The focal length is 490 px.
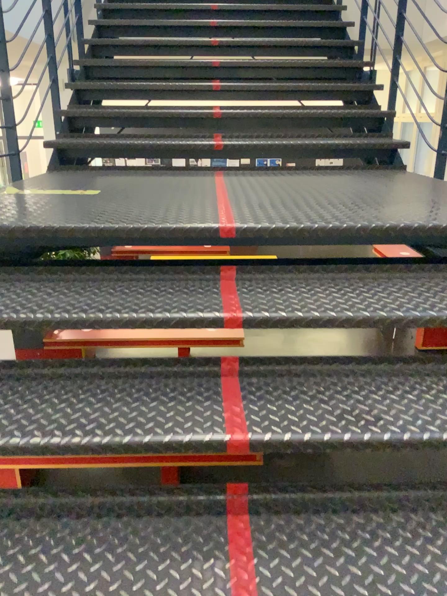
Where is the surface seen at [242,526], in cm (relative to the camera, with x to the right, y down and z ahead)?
(4, 50, 105)

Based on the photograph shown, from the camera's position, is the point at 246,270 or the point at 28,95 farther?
the point at 28,95

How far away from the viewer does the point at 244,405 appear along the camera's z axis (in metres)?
1.21

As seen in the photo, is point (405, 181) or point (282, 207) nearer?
point (282, 207)

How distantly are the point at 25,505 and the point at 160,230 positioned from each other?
2.77ft

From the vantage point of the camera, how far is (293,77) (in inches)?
141

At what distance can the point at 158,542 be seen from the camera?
1021 millimetres

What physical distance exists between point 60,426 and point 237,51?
346 centimetres

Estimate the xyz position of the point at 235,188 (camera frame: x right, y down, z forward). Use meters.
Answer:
(0.05, -0.45, 2.16)

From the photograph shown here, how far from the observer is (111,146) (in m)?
2.96

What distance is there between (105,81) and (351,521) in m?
3.27

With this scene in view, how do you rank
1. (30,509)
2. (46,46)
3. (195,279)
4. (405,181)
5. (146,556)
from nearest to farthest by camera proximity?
(146,556), (30,509), (195,279), (405,181), (46,46)

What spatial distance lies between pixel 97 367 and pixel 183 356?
233mm

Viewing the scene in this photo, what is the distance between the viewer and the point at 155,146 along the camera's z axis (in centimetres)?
292

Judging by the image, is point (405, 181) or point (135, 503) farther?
point (405, 181)

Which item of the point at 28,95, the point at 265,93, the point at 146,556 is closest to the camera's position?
the point at 146,556

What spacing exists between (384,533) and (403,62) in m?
2.97

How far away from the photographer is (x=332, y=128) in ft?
10.4

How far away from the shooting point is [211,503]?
114cm

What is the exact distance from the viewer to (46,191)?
206 cm

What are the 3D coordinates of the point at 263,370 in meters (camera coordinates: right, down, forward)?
(0.11, 0.21, 1.35)

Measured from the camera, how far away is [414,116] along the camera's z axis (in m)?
2.94

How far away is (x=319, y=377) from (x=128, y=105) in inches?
104
